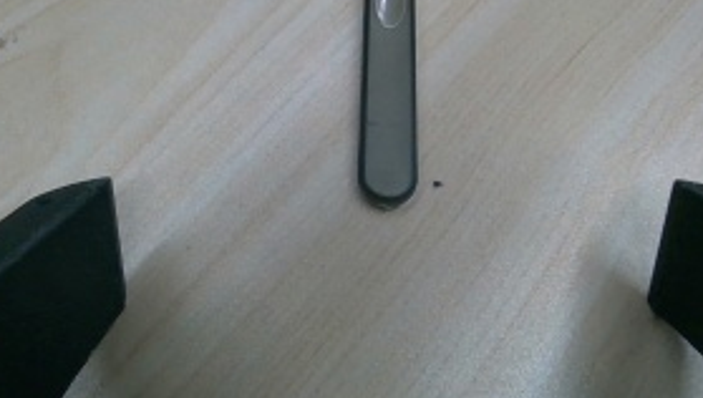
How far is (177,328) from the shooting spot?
0.322ft

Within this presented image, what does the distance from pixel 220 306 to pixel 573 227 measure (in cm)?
6.8

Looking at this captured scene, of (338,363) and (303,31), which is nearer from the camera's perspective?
(338,363)

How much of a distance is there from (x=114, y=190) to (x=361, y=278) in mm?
52

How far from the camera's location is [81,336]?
0.073m

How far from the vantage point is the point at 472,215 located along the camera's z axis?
10.8 centimetres

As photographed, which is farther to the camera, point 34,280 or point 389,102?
point 389,102

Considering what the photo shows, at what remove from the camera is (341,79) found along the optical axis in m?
0.118

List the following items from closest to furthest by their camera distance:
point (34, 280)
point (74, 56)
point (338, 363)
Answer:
point (34, 280), point (338, 363), point (74, 56)

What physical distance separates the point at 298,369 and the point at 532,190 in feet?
0.186

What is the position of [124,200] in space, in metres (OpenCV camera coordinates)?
(-0.045, 0.000, 0.107)

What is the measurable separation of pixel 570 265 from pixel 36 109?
4.45 inches

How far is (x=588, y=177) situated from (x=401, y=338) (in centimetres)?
5.0

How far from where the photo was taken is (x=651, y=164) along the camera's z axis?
0.370ft

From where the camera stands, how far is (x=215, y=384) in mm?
95

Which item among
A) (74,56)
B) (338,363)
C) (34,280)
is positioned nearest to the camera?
(34,280)

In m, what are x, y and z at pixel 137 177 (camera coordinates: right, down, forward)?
(-0.043, -0.004, 0.108)

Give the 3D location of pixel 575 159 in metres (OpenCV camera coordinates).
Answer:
(0.046, -0.008, 0.113)

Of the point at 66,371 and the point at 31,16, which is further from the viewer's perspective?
the point at 31,16

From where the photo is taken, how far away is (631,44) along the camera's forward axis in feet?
0.405

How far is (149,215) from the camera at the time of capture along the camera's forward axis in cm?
10.5

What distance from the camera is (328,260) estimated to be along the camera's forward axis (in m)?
0.103

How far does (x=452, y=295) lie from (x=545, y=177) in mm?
31
